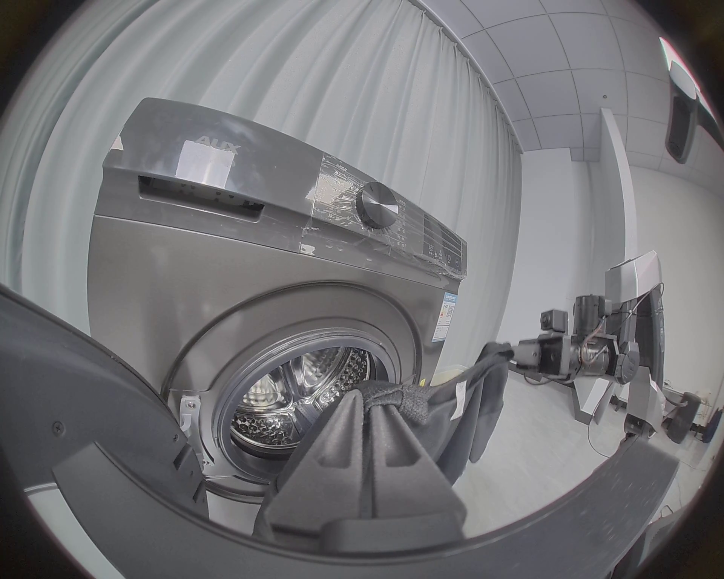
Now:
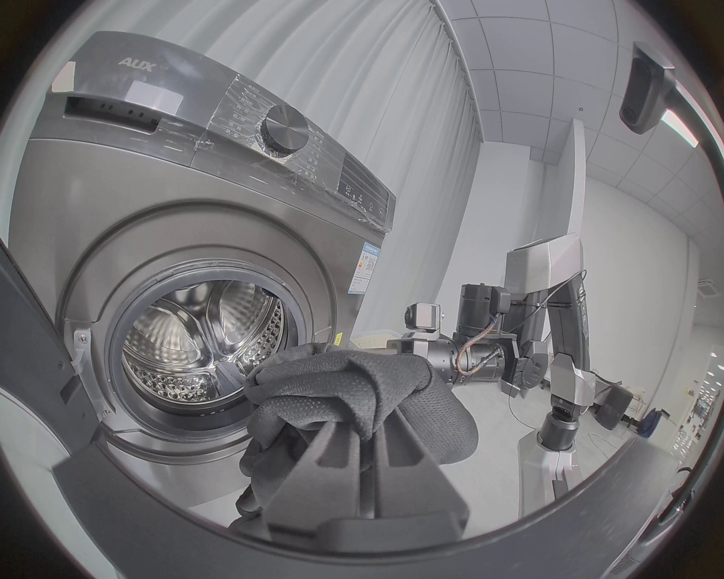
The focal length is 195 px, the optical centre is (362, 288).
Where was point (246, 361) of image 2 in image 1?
[322, 401]
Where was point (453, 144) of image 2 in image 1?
[496, 164]
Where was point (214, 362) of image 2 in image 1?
[293, 403]
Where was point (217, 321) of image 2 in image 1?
[299, 368]
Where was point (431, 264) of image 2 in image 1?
[493, 290]
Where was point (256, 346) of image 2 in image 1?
[333, 389]
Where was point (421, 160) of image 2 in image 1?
[470, 187]
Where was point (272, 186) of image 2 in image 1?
[371, 260]
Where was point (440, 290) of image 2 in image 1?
[504, 315]
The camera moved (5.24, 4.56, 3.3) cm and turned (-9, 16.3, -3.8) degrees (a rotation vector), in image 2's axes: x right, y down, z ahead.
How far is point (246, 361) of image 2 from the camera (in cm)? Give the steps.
Same point in image 1: (322, 401)
Lens distortion: too large to triangulate
Depth: about 54.4 cm
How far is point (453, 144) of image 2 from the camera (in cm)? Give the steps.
Same point in image 1: (496, 164)
Lens distortion: too large to triangulate
Depth: about 148.4 cm
